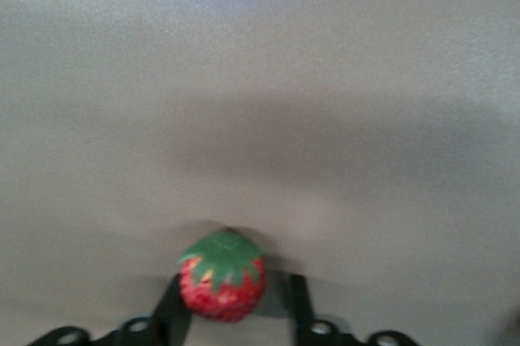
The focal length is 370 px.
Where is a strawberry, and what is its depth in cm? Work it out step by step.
Location: (222, 280)
Edges: (222, 230), (222, 320)
Span in pixels = 320 − 230 = 90 px
Actual span ≈ 3.1 cm
Depth = focal length × actual span ÷ span in pixels = 370 × 3.1 ÷ 90 = 12.7 cm
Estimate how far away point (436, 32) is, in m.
0.126
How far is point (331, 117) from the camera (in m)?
0.134
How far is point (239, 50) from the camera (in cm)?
12.8
